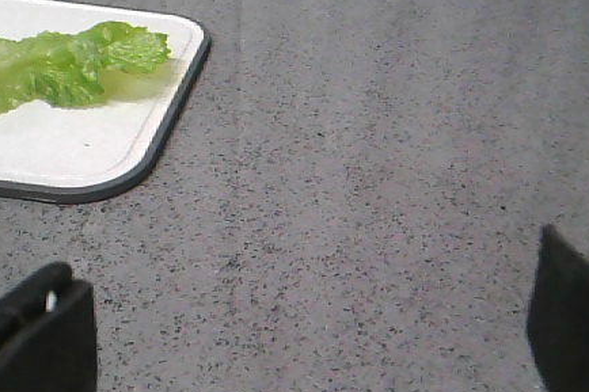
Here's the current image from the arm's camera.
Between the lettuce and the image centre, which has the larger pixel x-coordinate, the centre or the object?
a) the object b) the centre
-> b
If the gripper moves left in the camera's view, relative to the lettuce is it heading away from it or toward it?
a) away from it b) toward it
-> b
